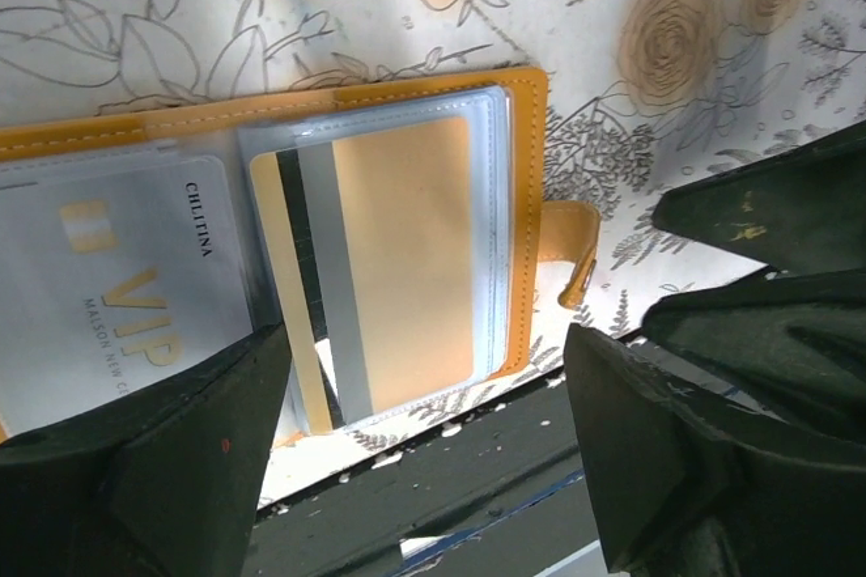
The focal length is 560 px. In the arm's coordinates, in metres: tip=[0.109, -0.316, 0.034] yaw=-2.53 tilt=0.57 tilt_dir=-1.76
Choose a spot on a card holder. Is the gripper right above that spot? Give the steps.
Card holder: pixel (5, 249)
Going straight down, the gripper lands at: (410, 314)
Offset right in the picture ≈ -0.087 m
Offset up in the picture ≈ 0.036 m
Picture right, in the arm's axes = (cos(yaw), sin(yaw)) = (cos(-2.53), sin(-2.53)) = (-0.819, -0.574)
Picture up, in the arm's axes = (-sin(yaw), cos(yaw)) = (0.574, -0.819)
Move = offset right × picture right + offset up × picture up = -0.087 × (-0.819, -0.574) + 0.036 × (0.574, -0.819) = (0.092, 0.020) m
New position = tip + move = (0.109, -0.316) + (0.092, 0.020) = (0.201, -0.296) m
Distance to move = √(0.092² + 0.020²) = 0.094 m
Lined up (within 0.02 m)? 0.094 ≥ 0.02, so no
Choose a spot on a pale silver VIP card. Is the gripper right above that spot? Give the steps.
Pale silver VIP card: pixel (79, 262)
Going straight down, the gripper lands at: (410, 314)
Offset right in the picture ≈ -0.075 m
Offset up in the picture ≈ 0.031 m
Picture right, in the arm's axes = (cos(yaw), sin(yaw)) = (cos(-2.53), sin(-2.53)) = (-0.819, -0.574)
Picture up, in the arm's axes = (-sin(yaw), cos(yaw)) = (0.574, -0.819)
Move = offset right × picture right + offset up × picture up = -0.075 × (-0.819, -0.574) + 0.031 × (0.574, -0.819) = (0.079, 0.018) m
New position = tip + move = (0.109, -0.316) + (0.079, 0.018) = (0.188, -0.298) m
Distance to move = √(0.079² + 0.018²) = 0.081 m
Lined up (within 0.02 m)? 0.081 ≥ 0.02, so no
